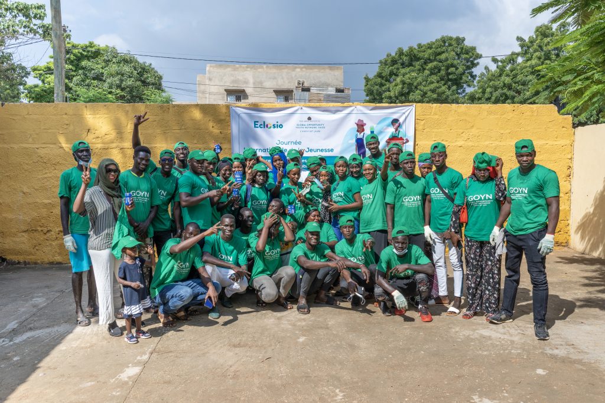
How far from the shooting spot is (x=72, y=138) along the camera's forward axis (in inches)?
311

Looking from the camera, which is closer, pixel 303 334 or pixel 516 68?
pixel 303 334

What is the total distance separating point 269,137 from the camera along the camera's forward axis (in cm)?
819

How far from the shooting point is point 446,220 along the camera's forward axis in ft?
17.6

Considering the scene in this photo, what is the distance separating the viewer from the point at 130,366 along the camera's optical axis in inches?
158

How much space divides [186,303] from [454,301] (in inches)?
117

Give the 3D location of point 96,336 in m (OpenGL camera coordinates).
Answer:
(-2.07, -1.36, -4.70)

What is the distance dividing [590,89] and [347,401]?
4.11m

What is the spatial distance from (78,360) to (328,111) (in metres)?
5.61

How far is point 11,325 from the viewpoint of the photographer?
198 inches

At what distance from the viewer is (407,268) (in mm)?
5086

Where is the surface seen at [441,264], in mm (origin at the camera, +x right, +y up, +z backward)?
(1616, -731, -5477)

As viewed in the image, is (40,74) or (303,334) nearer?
(303,334)

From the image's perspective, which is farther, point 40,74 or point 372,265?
point 40,74

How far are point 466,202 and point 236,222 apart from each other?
2.78 meters

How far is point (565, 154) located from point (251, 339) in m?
6.81

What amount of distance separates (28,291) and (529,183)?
6.29 metres

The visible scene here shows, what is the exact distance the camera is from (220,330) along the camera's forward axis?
4844 mm

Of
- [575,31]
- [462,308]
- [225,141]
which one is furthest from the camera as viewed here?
[225,141]

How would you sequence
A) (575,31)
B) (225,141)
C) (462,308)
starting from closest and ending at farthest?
1. (575,31)
2. (462,308)
3. (225,141)

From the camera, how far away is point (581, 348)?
427 cm

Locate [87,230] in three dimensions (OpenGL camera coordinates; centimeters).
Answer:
(-229, -31, -500)

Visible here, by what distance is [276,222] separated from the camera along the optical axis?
5.45 m
